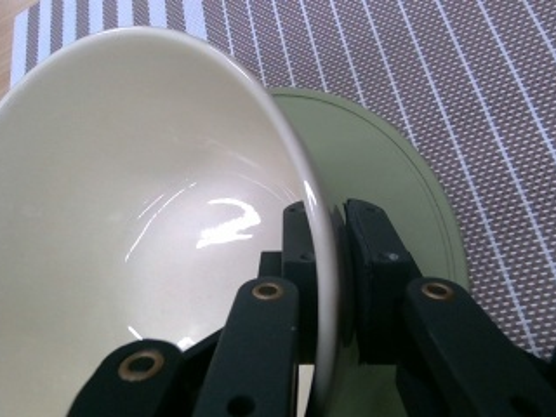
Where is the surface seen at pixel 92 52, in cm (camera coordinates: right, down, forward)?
(-5.7, -4.8, 12.0)

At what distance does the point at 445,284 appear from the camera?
70 mm

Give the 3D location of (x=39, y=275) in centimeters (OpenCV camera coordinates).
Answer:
(-10.5, 2.9, 17.1)

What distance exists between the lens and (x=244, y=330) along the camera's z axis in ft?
0.199

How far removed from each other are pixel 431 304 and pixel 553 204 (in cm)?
7.5

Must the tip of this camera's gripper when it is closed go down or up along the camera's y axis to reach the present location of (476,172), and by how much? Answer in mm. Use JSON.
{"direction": "up", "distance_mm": 18}

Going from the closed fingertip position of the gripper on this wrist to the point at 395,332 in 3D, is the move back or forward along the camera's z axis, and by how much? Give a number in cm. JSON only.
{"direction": "back", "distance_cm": 3.8}

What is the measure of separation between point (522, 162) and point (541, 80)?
29mm

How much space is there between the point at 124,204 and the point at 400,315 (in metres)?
0.143

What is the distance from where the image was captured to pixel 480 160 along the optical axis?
12.2cm

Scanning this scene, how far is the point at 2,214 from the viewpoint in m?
0.163

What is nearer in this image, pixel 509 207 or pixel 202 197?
pixel 509 207

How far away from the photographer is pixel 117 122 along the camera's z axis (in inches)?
6.14

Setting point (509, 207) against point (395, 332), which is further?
point (509, 207)

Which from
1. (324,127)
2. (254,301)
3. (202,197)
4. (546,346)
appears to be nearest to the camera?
(254,301)

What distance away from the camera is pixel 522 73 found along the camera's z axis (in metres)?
0.122

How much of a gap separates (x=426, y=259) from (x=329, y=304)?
0.058m

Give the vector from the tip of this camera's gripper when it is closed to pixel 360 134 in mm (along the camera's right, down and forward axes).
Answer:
(15, -34, 26)

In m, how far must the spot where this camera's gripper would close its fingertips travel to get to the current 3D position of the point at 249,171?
0.057

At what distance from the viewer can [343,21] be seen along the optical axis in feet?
0.520

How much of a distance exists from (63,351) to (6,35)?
0.781 ft

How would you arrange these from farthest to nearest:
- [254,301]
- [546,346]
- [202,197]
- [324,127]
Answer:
[202,197]
[324,127]
[546,346]
[254,301]

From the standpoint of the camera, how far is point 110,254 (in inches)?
7.02

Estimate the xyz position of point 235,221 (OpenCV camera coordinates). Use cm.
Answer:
(-1.7, 0.5, 15.9)

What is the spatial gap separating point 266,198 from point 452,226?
7.0 cm

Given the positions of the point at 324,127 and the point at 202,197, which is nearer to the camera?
the point at 324,127

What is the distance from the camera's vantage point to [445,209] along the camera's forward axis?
0.389ft
